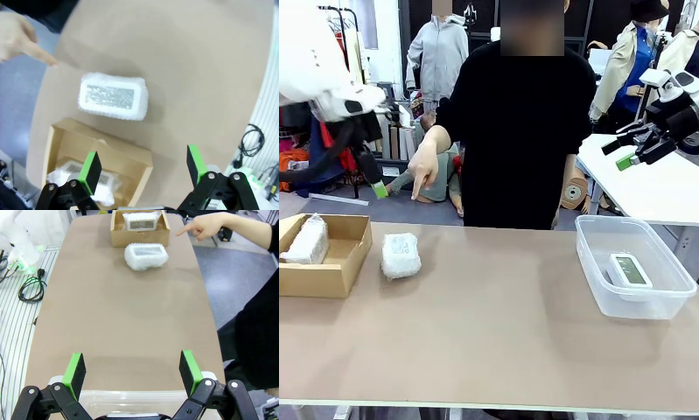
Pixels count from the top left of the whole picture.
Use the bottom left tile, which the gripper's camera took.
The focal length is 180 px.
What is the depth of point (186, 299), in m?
0.595
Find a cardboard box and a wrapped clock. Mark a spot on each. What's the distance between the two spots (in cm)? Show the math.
Cardboard box: pixel (118, 236), depth: about 70.2 cm
Wrapped clock: pixel (145, 256), depth: about 62.3 cm
Difference across the image: about 14.8 cm
Depth difference = 70.2 - 62.3 = 7.9 cm
Straight-line distance = sqrt(difference across the image^2 + depth difference^2) = sqrt(14.8^2 + 7.9^2) = 16.8 cm
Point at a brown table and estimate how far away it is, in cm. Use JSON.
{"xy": [120, 311], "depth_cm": 57.7}
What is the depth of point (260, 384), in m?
0.487
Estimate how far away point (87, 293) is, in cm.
61.9
